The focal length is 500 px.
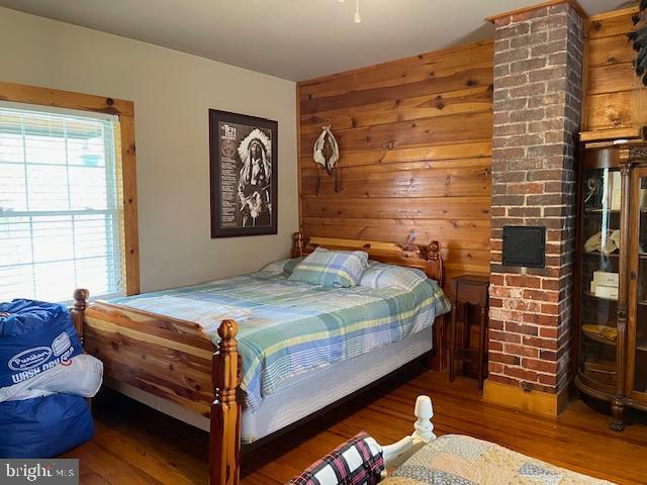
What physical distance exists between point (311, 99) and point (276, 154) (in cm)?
63

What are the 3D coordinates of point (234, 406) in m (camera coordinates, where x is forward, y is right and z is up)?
(2.18, -0.39, -0.72)

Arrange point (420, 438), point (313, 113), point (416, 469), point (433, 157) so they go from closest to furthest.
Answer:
point (416, 469) < point (420, 438) < point (433, 157) < point (313, 113)

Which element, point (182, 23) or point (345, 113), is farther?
point (345, 113)

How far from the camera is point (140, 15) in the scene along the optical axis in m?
3.05

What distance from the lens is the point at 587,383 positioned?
3.08 meters

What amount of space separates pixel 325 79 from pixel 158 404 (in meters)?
3.16

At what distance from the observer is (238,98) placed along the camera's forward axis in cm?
425

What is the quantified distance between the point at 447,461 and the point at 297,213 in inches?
145

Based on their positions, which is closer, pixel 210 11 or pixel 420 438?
pixel 420 438

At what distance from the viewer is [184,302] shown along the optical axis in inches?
120

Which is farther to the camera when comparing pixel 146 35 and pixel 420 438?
pixel 146 35

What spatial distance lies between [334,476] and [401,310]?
7.35 feet

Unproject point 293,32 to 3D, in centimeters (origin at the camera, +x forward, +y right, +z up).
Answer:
(339, -20, 142)

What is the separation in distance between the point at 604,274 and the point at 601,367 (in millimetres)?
572

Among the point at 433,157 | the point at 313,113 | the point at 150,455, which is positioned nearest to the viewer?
the point at 150,455

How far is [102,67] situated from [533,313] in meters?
3.23

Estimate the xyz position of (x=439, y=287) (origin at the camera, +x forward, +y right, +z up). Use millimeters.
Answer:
(3850, 891, -346)

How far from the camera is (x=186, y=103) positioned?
386 cm

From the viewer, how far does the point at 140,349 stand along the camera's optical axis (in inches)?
105

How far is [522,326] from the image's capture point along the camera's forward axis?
317 centimetres

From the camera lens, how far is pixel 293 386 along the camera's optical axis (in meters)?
2.58

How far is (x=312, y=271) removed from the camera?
3963 millimetres
